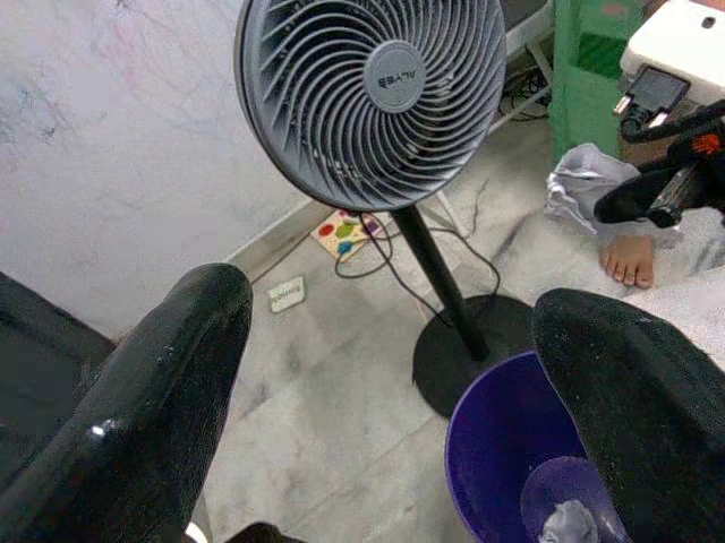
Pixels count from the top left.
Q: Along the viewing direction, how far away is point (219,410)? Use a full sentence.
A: The distance from the camera to point (219,410) is 8.8 cm.
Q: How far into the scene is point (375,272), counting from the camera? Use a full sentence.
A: The camera is separated from point (375,272) by 115.7 cm.
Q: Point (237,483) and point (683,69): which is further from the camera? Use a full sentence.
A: Of point (237,483) and point (683,69), the more remote from the camera is point (237,483).
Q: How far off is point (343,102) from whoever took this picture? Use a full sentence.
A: The range from the camera to point (343,102) is 39.3 cm.
